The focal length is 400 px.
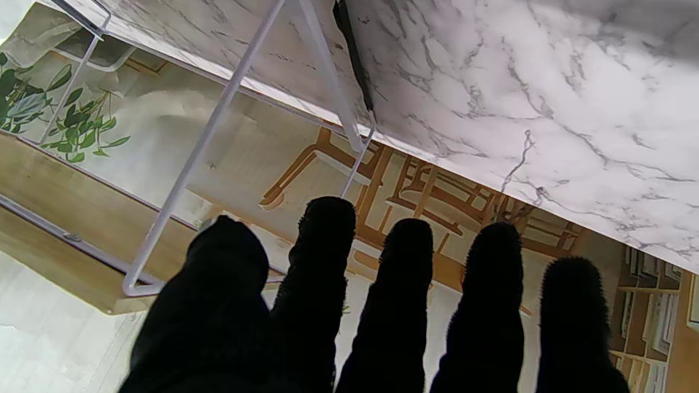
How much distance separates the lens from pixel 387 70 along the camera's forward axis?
0.282m

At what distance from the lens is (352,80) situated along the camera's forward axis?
1.085 ft

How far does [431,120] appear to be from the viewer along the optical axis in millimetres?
333

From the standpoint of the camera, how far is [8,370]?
26.16 inches

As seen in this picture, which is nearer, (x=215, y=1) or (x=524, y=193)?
(x=215, y=1)

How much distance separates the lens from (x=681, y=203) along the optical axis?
0.259 metres

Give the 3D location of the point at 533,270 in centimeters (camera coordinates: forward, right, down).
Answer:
(69.4, 32.8, 13.1)

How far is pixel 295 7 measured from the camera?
192 mm

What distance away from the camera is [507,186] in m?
0.400

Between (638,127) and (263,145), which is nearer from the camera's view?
(638,127)

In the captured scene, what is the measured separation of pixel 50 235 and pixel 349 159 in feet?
1.972

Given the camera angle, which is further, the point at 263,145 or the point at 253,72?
the point at 263,145

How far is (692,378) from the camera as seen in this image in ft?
2.016

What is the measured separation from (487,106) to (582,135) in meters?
0.061

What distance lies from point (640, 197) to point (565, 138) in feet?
0.284

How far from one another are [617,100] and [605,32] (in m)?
0.049

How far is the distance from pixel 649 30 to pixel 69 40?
1037mm

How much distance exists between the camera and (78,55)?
850 mm

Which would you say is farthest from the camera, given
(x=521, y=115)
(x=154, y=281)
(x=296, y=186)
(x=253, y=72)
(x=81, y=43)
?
(x=81, y=43)

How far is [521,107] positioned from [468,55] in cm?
5.3

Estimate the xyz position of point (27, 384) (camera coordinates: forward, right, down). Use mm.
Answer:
(652, -524, 306)

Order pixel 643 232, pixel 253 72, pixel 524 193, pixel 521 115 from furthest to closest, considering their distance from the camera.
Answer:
pixel 253 72 > pixel 524 193 > pixel 643 232 > pixel 521 115

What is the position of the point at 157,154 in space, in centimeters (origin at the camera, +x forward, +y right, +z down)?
(77.4, -36.6, -7.9)
